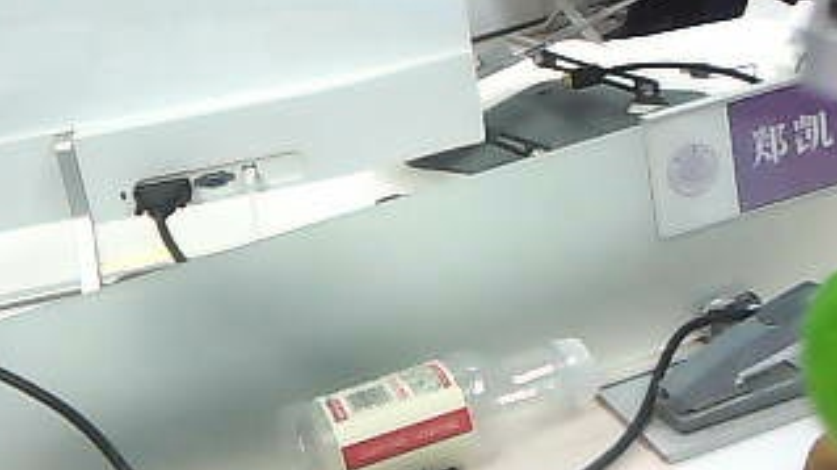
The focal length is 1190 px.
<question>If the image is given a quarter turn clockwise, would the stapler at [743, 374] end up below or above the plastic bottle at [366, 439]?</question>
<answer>below</answer>
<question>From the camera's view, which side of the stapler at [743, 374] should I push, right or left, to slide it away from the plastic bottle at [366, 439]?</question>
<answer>left</answer>
